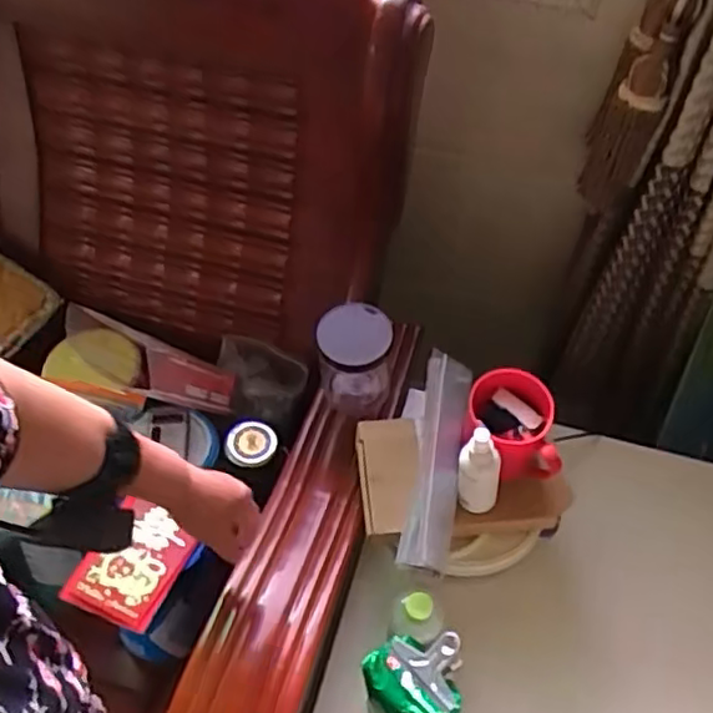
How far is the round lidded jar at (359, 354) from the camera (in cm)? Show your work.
Endpoints: (359, 302), (351, 416)
Actual span ≈ 13.3 cm
Span in pixels = sqrt((359 - 351)^2 + (416 - 302)^2) = 114 px
Focal length ≈ 740 px
Depth = focal length * actual span / span in pixels = 740 * 13.3 / 114 = 86.3 cm
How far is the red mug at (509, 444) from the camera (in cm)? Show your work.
Endpoints: (511, 367), (511, 480)
Actual span ≈ 11.3 cm
Span in pixels = 480 - 367 = 113 px
Depth = focal length * actual span / span in pixels = 740 * 11.3 / 113 = 74.0 cm
